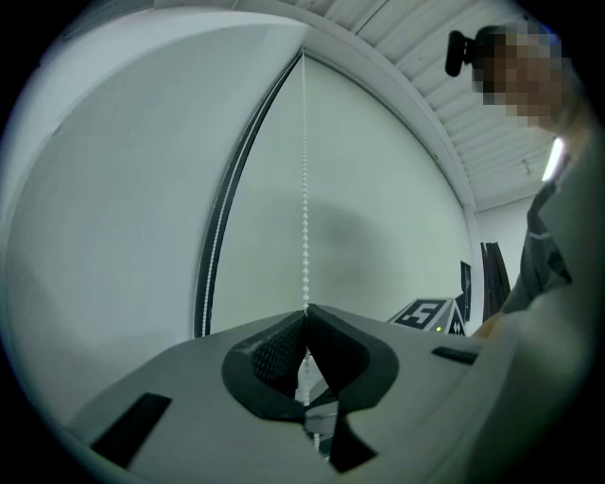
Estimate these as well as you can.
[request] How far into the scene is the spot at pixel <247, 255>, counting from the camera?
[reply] 20.2 cm
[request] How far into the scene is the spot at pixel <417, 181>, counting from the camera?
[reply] 57.5 cm
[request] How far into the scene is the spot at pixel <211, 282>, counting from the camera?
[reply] 17.3 cm
